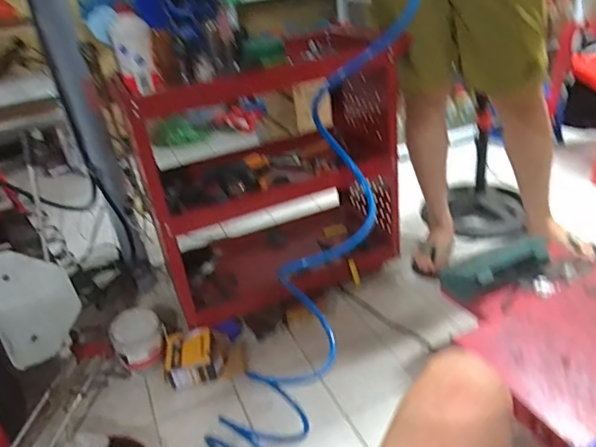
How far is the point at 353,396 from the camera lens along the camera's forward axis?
118.0 centimetres

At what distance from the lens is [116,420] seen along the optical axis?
3.896 ft

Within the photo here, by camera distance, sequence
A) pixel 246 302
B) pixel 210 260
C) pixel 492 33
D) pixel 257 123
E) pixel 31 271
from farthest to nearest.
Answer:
1. pixel 257 123
2. pixel 210 260
3. pixel 246 302
4. pixel 492 33
5. pixel 31 271

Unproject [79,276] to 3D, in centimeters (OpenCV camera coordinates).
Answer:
(-68.6, 16.7, 156.9)

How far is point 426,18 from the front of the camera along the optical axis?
1.196m

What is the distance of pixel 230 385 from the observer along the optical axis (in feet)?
4.067

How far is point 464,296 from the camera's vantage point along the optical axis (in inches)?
44.32

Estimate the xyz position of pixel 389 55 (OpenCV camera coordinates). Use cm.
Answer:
(22.1, -40.3, 120.4)

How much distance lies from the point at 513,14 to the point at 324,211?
0.798 m

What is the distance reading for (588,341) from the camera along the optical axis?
39.08 inches

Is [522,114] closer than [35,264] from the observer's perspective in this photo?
No

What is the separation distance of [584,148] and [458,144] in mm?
505

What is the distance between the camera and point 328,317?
136.8 centimetres

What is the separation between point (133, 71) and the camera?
1.026 metres

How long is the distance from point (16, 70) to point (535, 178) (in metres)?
1.953

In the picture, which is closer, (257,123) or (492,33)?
(492,33)

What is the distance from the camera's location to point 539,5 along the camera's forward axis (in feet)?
3.656

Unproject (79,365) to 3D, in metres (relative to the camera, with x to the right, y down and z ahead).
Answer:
(-0.517, 0.336, 1.187)

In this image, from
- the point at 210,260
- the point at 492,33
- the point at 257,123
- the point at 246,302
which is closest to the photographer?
the point at 492,33

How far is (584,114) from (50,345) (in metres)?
2.003

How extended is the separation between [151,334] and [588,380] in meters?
0.959

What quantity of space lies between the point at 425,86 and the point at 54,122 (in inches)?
60.31

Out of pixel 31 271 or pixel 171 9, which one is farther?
pixel 171 9
